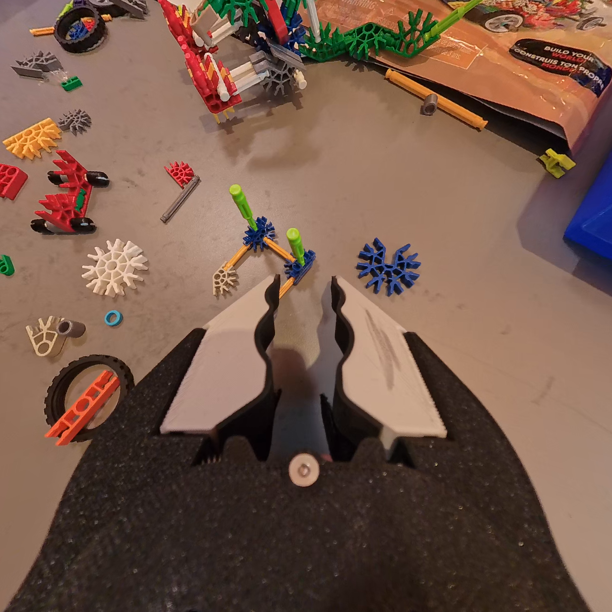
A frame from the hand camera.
Of the two, point x=583, y=577 and point x=25, y=375, the one nearest the camera is point x=583, y=577.
From the viewpoint of this photo, point x=367, y=32 is 8 inches away.
In camera coordinates, point x=542, y=167 has a depth of 7 inches.
Measured from the camera, the farther of point x=224, y=375 and point x=69, y=220 is point x=69, y=220.
The direct distance between point x=542, y=167 and point x=224, y=375 works out to 10 inches.
Measured from the camera, point x=401, y=364 is 3 inches away.
The straight-line distance between point x=583, y=577 and point x=25, y=375 is 12 inches.
The distance of point x=69, y=220 from point x=367, y=32 is about 10 inches.
